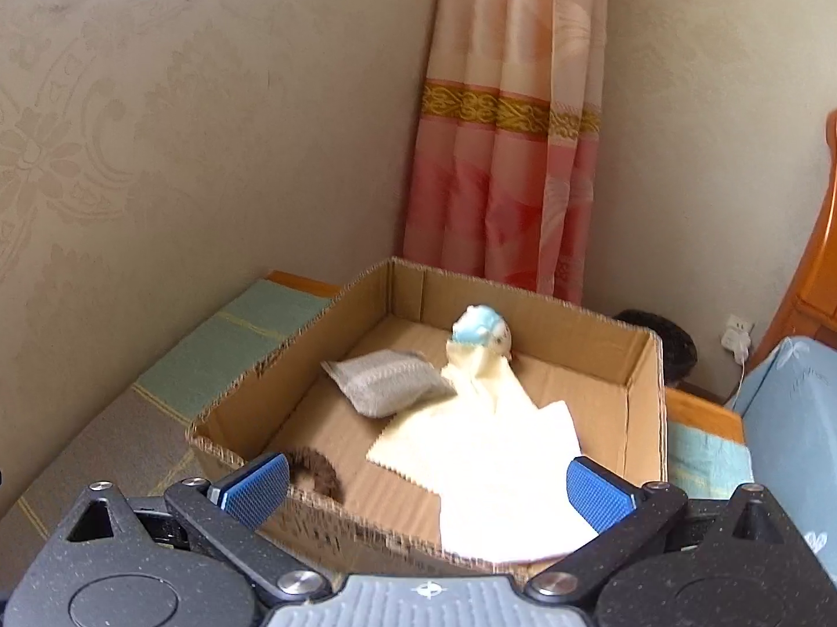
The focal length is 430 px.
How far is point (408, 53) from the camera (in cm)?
57.3
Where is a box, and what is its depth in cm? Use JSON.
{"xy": [577, 355], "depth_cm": 36.2}
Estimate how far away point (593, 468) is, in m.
0.116
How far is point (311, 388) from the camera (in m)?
0.316
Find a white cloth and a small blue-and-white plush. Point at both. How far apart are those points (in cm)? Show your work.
White cloth: at (496, 457), depth ≈ 27.4 cm
Small blue-and-white plush: at (480, 327), depth ≈ 33.9 cm
Difference in the image plane ≈ 8.9 cm
Depth difference = 33.9 - 27.4 = 6.5 cm
Total distance = √(difference in the image plane² + depth difference²) = √(8.9² + 6.5²) = 11.0 cm
